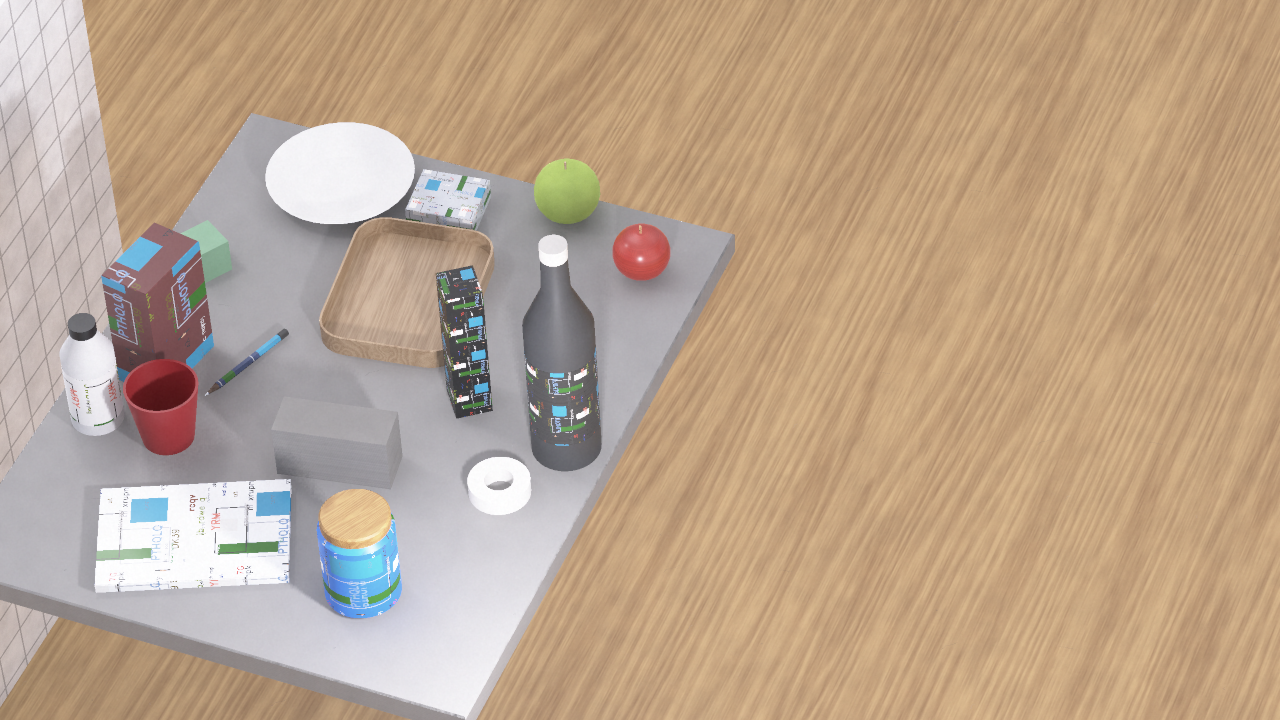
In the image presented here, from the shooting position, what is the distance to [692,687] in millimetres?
5533

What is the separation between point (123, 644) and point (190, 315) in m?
0.81

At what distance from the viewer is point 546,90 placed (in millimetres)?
6313

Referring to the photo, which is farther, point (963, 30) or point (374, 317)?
point (963, 30)

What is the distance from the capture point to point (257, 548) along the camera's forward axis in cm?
477.1

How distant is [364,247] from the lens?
16.737 feet

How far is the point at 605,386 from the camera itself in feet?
16.20

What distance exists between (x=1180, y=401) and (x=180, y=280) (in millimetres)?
1541

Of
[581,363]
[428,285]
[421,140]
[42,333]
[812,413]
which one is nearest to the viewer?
[581,363]

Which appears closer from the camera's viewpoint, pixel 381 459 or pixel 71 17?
pixel 381 459

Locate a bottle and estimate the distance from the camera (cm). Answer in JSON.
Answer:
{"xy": [561, 367], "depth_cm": 473.7}

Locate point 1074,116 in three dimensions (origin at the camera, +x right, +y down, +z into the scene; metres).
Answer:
(0.600, -0.336, 6.237)

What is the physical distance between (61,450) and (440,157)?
1423mm

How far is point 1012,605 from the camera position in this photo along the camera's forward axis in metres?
5.61

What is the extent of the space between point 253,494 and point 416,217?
0.45 m

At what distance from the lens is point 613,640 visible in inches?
220.12

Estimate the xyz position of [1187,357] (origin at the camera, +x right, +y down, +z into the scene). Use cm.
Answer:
(71.5, -0.3, 590.1)

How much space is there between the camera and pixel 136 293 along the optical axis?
484.1 centimetres

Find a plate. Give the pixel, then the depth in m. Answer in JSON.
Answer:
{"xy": [340, 173], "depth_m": 5.188}
